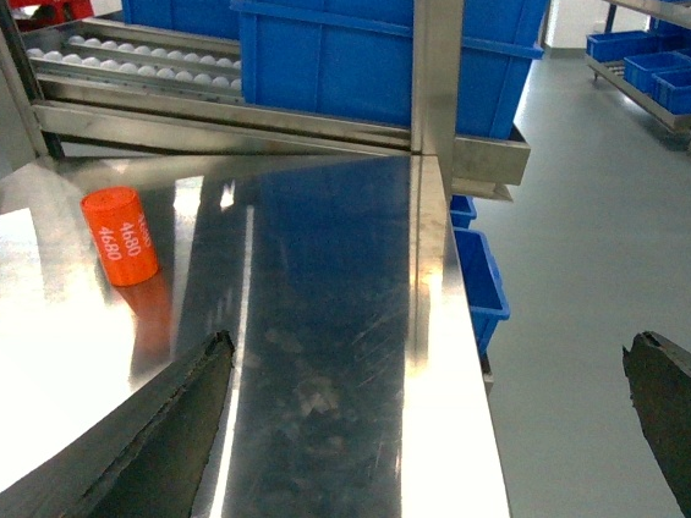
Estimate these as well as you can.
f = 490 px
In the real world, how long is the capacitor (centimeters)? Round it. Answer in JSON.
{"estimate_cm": 9}

